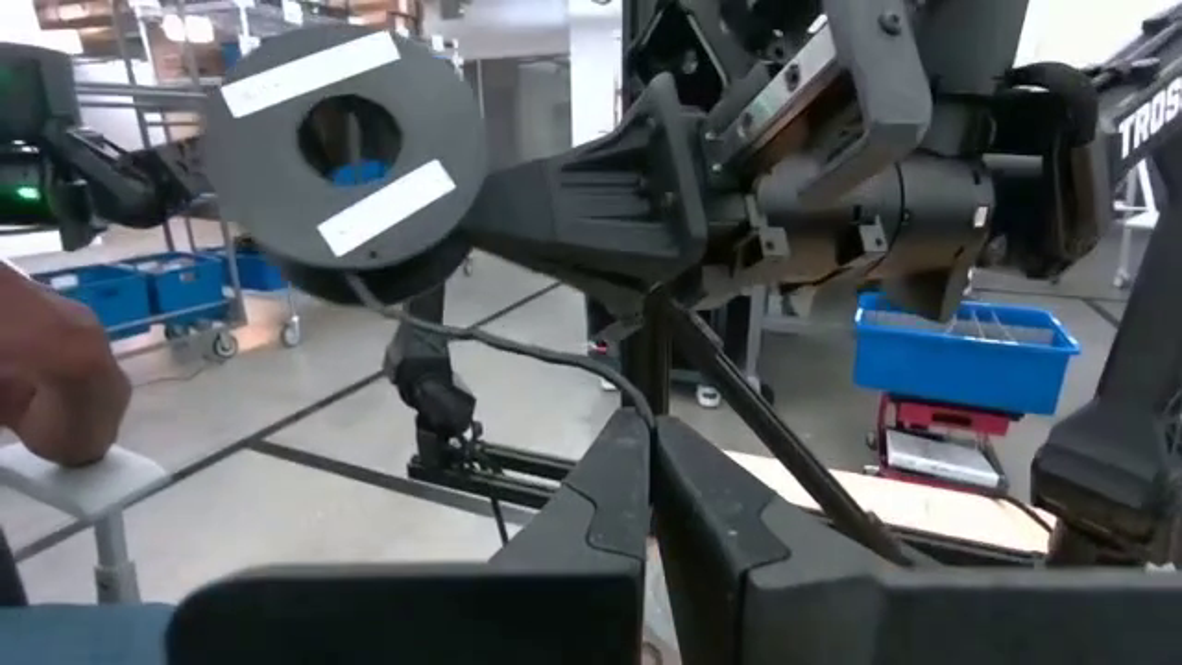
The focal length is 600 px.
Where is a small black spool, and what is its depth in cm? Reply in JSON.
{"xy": [281, 146], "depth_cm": 14.1}
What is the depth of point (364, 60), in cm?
14.9
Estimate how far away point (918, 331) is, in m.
1.748
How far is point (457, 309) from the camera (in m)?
3.852
